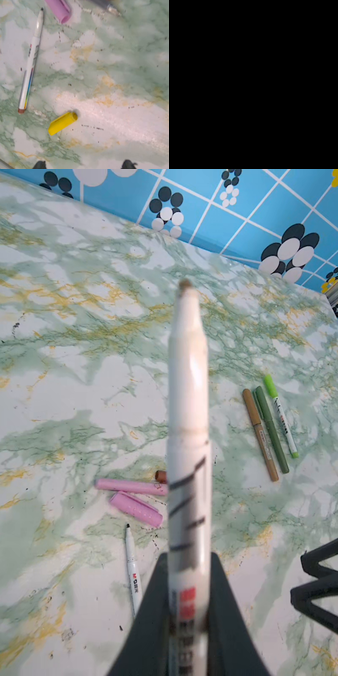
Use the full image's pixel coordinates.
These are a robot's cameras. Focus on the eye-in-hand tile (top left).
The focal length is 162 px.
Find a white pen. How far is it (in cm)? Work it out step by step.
Pixel: (32, 61)
Edge pixels: (20, 113), (43, 8)
Size in the image = sqrt((43 - 20)**2 + (113 - 8)**2) = 107 px
Real size ~ 13.2 cm
Distance = focal length * real size / size in the image = 162 * 13.2 / 107 = 20.0 cm
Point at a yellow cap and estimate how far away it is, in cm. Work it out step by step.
Pixel: (63, 123)
Edge pixels: (48, 131), (76, 113)
Size in the image = sqrt((76 - 48)**2 + (131 - 113)**2) = 33 px
Real size ~ 4.4 cm
Distance = focal length * real size / size in the image = 162 * 4.4 / 33 = 21.6 cm
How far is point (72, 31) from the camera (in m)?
0.188
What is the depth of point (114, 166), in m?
0.192
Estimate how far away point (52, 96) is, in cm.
20.9
